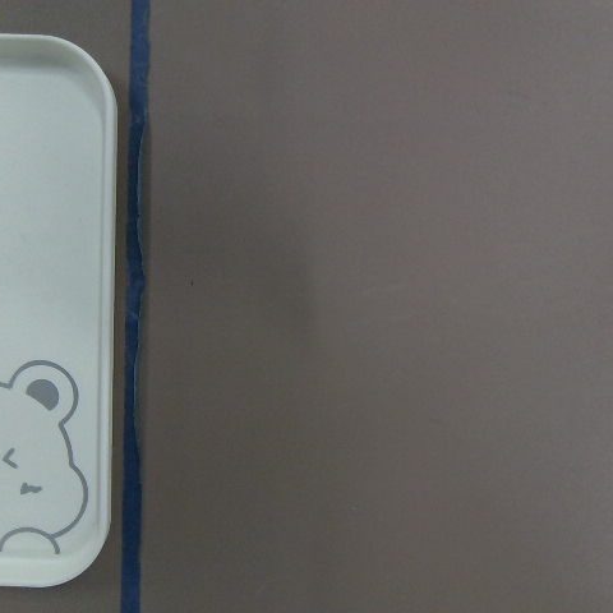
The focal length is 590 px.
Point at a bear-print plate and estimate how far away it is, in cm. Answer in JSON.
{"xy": [46, 96], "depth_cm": 29.1}
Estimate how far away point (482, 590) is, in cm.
31.6
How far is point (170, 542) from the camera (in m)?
0.309
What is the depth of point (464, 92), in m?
0.300
